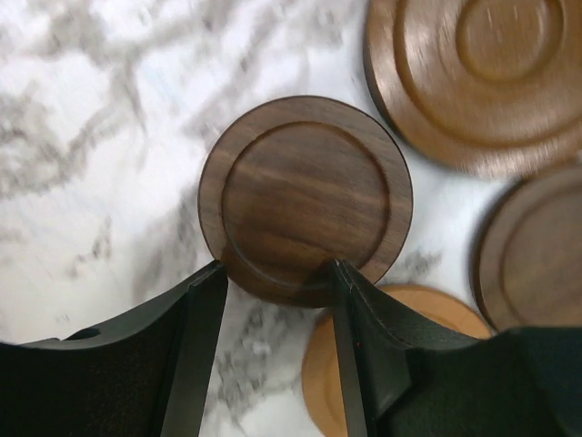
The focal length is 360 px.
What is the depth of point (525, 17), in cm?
13.6
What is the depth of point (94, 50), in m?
0.147
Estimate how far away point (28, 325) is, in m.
0.167
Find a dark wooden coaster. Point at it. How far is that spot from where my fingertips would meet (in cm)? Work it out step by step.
Where the fingertips would meet: pixel (277, 267), depth ≈ 14.9 cm
Dark wooden coaster: pixel (306, 181), depth ≈ 14.9 cm
Ahead = object depth - fingertip depth = 14.9 - 14.9 = 0.0 cm
Right of the fingertips ≈ 1.2 cm
Down from the fingertips ≈ -3.6 cm
Distance = sqrt(ahead^2 + right^2 + down^2) = sqrt(0.0^2 + 1.2^2 + (-3.6)^2) = 3.8 cm
